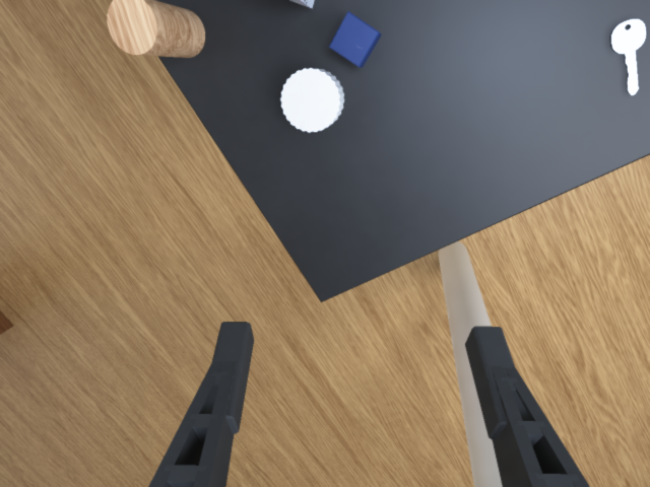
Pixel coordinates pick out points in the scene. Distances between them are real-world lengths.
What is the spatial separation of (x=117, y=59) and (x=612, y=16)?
1.361 m

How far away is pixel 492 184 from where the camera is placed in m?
0.355

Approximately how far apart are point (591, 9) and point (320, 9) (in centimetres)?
19.9

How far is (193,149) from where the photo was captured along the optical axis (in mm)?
1342

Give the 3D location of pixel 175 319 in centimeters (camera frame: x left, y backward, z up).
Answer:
(59.6, -163.3, -30.1)

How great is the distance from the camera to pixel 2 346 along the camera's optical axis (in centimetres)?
189.0

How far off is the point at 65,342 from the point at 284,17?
1.939 m

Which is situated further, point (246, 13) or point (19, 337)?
point (19, 337)

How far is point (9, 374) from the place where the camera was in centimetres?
195.9

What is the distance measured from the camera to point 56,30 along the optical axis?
4.186 feet

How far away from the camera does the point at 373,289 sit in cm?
141.6

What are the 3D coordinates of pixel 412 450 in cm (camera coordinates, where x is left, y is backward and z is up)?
(-35.7, -166.6, -84.3)

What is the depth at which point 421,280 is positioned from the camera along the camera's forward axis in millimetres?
1369

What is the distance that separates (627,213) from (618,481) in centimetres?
106.7

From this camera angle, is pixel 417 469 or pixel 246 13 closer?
pixel 246 13

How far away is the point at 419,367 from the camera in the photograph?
1504mm

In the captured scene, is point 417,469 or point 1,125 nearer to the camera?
point 1,125
